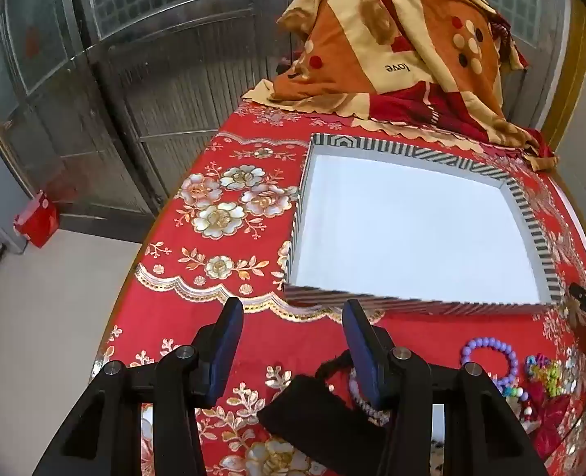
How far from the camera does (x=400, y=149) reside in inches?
12.46

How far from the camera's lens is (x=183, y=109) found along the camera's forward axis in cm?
78.6

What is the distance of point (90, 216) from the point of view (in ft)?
4.636

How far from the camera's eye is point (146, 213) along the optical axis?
1278mm

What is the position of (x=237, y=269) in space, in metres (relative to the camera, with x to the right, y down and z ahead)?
(-0.056, 0.032, 0.248)

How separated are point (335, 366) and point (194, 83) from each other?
2.929 ft

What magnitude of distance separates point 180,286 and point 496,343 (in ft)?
1.080

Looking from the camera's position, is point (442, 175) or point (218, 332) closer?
point (218, 332)

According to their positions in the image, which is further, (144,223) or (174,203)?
(144,223)

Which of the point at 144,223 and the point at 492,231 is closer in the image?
the point at 492,231

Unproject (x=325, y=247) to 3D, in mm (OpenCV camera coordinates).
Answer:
(33, 10, 256)

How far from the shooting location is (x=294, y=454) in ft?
0.474

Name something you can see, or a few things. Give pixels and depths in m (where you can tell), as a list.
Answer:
- striped box (516, 219)
- small red bag (37, 219)
- pale bead strand (363, 402)
- black drawstring pouch (320, 418): 0.142 m
- red tablecloth (196, 315): 0.219 m
- purple bead bracelet (490, 357)

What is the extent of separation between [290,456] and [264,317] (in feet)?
0.416

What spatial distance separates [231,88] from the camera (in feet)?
2.317

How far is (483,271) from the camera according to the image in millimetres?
228

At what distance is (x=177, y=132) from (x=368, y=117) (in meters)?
0.782

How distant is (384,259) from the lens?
0.244 meters
